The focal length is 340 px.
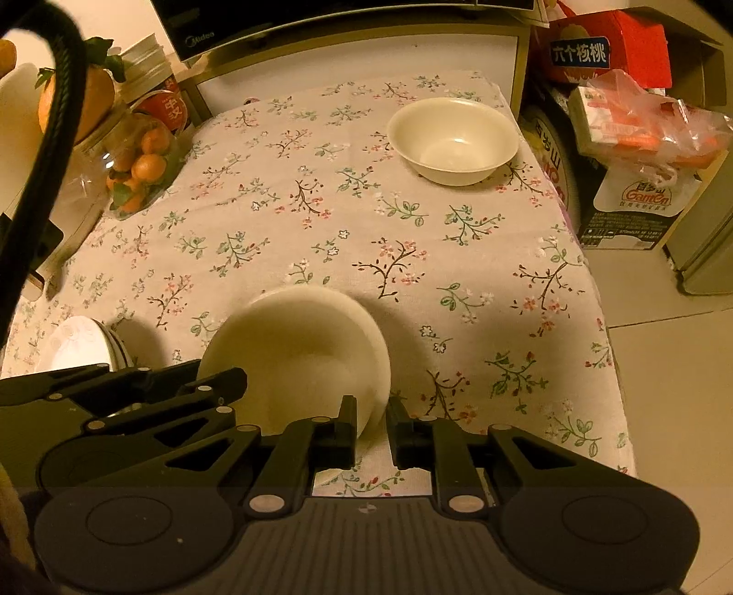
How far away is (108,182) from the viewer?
32.2 centimetres

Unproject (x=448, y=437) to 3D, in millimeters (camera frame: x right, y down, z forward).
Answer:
(20, 30, 83)

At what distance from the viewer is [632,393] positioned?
46.6 centimetres

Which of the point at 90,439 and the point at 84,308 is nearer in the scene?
the point at 90,439

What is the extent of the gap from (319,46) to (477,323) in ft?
1.355

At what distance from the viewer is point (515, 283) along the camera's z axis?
23.6 cm

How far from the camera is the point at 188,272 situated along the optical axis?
283 millimetres

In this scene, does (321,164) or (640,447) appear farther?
(640,447)

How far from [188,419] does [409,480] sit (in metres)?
0.136

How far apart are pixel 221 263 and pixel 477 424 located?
9.68 inches

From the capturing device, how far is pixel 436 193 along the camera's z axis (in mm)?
281

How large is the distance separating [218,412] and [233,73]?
47.6 cm

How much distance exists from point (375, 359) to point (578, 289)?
176 millimetres

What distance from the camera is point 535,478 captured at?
0.059 metres

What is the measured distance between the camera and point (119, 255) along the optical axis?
1.028 ft

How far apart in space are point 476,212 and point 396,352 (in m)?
0.140

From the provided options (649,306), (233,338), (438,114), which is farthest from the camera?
(649,306)

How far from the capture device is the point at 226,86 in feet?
1.239

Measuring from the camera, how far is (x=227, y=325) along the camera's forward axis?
0.177 metres

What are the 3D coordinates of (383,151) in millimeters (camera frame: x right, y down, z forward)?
(14, -172, 312)

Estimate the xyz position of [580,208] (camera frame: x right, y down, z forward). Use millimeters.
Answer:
(381, -206, 504)

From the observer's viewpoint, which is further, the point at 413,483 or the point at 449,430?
the point at 413,483

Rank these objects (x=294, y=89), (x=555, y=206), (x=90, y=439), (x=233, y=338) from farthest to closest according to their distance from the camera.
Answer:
1. (x=294, y=89)
2. (x=555, y=206)
3. (x=233, y=338)
4. (x=90, y=439)
